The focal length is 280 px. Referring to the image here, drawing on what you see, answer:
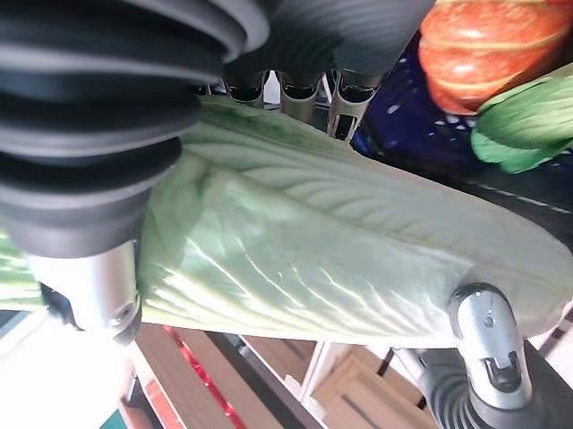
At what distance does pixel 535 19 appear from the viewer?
26.0 cm

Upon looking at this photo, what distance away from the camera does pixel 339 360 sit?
1.812 ft

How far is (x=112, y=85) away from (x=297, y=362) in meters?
0.608

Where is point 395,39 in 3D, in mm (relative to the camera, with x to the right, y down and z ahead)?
(34, -53, 80)

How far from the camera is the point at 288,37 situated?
7.5 centimetres

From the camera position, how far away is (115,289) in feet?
0.239

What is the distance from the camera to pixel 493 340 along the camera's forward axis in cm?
11.3

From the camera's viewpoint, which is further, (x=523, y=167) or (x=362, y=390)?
(x=362, y=390)

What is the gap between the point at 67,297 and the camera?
0.070 metres

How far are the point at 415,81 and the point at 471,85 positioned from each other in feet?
0.333

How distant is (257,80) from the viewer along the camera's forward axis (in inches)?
4.40

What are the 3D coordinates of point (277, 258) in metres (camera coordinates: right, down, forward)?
(0.002, 0.011, 0.097)

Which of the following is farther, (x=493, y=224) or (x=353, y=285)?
(x=493, y=224)

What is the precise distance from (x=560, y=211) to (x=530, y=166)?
2.40 inches

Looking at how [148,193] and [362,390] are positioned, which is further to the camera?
[362,390]

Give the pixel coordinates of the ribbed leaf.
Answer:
(340, 259)

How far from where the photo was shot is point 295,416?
1.714 ft

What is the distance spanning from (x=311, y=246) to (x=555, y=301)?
0.117m
